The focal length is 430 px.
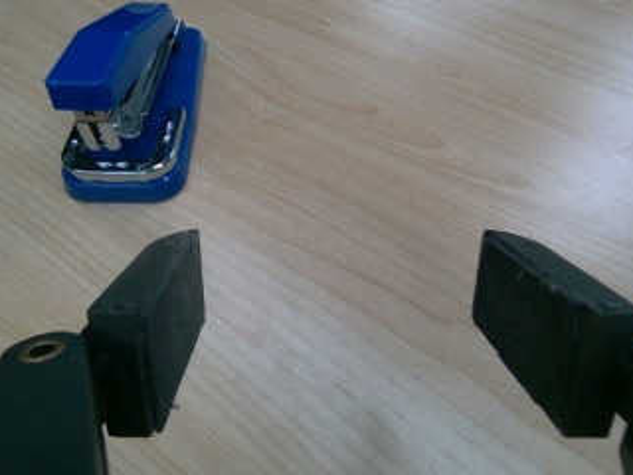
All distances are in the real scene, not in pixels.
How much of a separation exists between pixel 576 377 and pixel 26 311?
0.616 ft

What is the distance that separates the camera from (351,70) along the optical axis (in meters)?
0.27

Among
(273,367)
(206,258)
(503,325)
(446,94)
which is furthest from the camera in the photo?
(446,94)

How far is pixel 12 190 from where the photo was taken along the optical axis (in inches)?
8.01

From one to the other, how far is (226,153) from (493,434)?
173mm

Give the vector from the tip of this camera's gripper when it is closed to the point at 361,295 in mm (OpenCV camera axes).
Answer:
(13, 18, 68)

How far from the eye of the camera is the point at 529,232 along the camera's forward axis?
0.667 ft

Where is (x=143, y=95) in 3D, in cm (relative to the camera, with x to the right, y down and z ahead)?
(-8.7, -7.1, 21.2)

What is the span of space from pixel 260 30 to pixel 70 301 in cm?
21.4

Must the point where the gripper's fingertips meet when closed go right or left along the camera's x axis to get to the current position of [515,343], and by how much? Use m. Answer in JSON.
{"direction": "right", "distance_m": 0.033}

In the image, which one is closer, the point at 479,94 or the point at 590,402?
the point at 590,402

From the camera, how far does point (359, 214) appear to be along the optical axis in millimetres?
205

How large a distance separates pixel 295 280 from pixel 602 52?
27.0cm

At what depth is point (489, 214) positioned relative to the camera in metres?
0.21

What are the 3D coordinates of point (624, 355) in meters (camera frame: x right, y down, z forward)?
(0.048, 0.019, 0.068)

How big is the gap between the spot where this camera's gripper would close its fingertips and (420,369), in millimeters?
75

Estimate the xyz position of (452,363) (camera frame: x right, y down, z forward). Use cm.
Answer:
(5.2, 4.8, 16.6)

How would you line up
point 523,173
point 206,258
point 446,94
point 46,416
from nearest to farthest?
point 46,416 < point 206,258 < point 523,173 < point 446,94

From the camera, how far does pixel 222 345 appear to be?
0.545ft

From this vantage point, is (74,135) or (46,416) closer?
(46,416)

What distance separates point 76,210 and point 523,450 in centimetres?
21.0

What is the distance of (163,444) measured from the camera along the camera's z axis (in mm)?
145

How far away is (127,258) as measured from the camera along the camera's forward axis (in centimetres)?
18.6

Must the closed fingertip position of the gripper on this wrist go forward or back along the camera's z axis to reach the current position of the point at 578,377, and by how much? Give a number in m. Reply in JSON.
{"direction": "back", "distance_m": 0.042}

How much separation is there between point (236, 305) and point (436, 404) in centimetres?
8.5

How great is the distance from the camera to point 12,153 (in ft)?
0.71

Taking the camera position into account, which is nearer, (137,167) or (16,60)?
(137,167)
